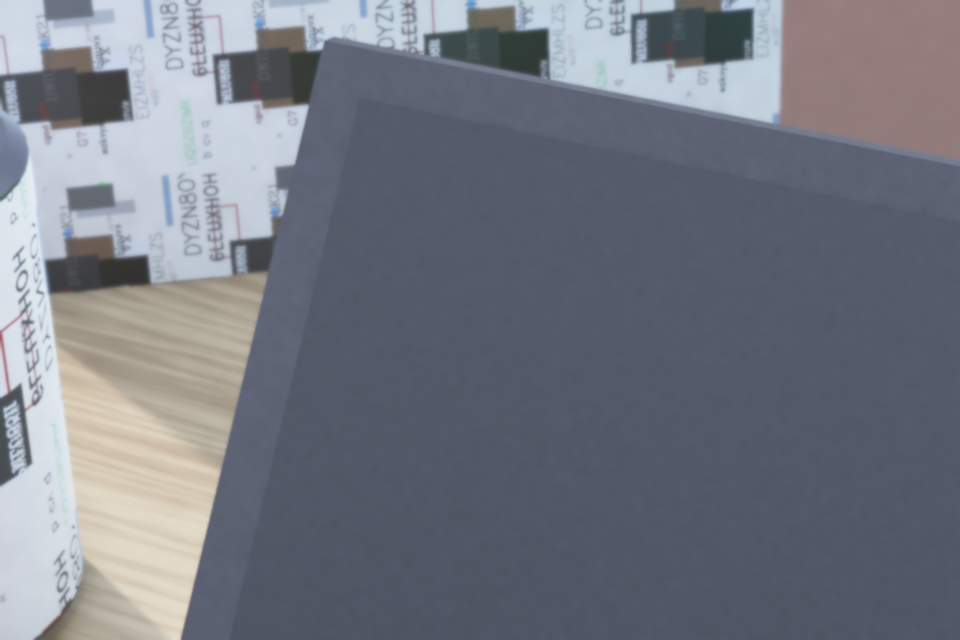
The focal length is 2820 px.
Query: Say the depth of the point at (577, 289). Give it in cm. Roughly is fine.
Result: 43cm
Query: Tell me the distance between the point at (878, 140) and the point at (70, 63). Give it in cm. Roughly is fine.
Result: 50cm
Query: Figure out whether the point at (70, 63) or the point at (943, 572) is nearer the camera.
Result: the point at (943, 572)
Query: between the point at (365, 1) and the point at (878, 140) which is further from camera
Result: the point at (878, 140)
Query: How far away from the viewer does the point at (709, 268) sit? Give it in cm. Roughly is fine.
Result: 42cm
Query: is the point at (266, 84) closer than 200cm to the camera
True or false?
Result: true
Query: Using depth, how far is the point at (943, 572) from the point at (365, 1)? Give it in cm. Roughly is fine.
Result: 33cm
